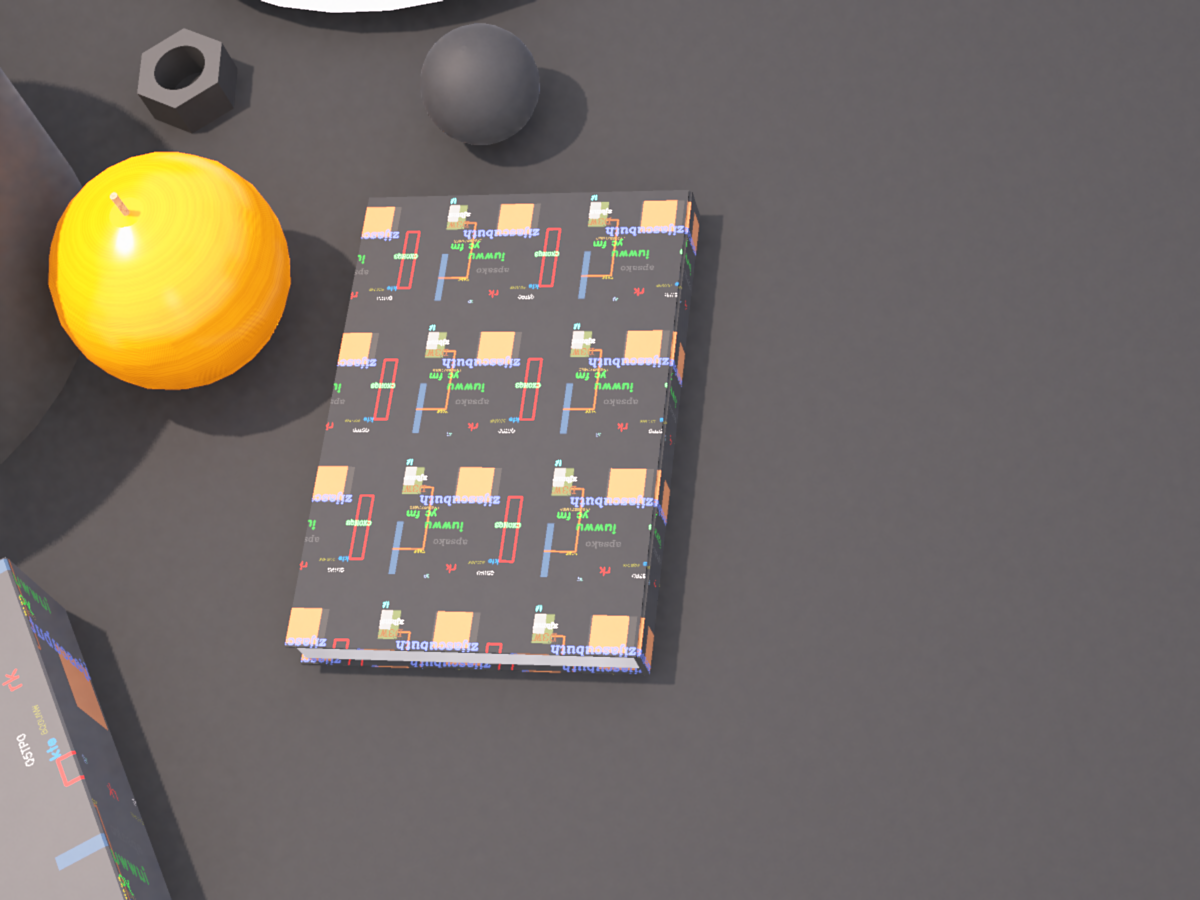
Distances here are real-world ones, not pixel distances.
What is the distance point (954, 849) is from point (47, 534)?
331mm

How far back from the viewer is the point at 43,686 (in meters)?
0.675

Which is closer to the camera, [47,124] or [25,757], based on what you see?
[25,757]

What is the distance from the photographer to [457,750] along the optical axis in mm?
686

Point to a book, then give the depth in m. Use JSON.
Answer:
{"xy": [501, 435], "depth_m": 0.715}

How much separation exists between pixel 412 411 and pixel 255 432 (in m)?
0.065

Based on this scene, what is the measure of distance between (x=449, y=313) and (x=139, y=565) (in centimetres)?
13.7

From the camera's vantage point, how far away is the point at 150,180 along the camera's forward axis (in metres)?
0.721

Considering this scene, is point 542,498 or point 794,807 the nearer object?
point 794,807

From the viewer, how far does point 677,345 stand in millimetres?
721

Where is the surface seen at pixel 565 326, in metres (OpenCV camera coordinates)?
(-0.012, -0.041, 0.728)

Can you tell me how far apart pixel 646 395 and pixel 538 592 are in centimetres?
7.5

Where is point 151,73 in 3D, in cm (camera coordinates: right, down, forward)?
(-16.9, -14.2, 81.8)

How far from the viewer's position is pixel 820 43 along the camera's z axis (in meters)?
0.777

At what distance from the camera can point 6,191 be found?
2.393 ft

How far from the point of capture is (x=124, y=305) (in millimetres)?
711

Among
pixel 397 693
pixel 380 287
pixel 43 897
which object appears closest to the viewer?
pixel 43 897

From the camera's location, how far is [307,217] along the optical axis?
2.601ft
